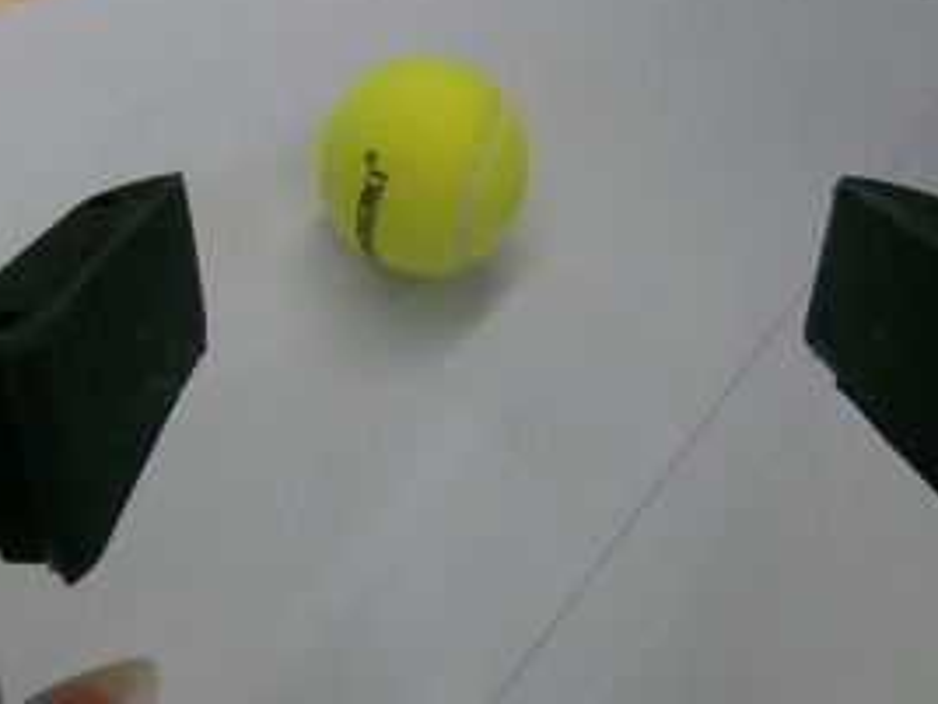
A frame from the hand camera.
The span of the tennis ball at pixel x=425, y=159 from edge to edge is 6.1 centimeters.
